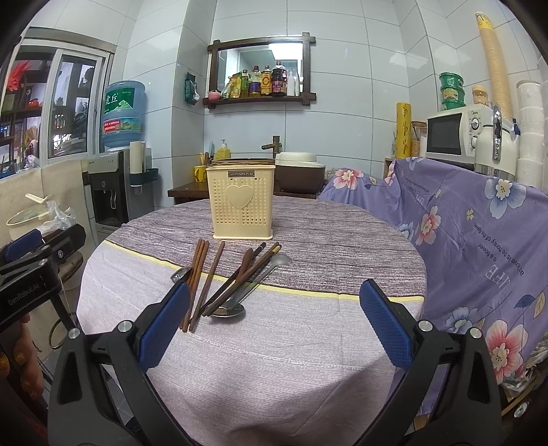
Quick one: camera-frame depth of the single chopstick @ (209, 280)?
0.298 m

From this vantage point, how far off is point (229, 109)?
1.315 m

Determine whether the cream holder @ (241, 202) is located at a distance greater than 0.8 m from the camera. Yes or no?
no

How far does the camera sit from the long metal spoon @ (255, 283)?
0.303 m

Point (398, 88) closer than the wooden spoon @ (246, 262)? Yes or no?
no

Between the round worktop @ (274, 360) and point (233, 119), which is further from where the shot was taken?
point (233, 119)

